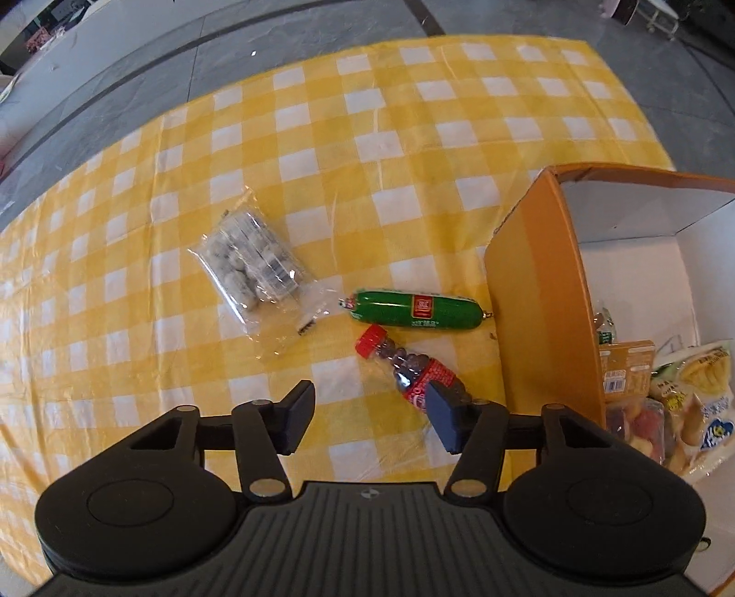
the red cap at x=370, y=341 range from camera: 7.9 in
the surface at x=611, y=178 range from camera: 4.8 in
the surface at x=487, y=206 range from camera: 8.8 in
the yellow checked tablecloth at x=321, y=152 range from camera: 9.3 in
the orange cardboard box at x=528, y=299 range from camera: 6.1 in
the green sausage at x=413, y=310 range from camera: 7.7 in
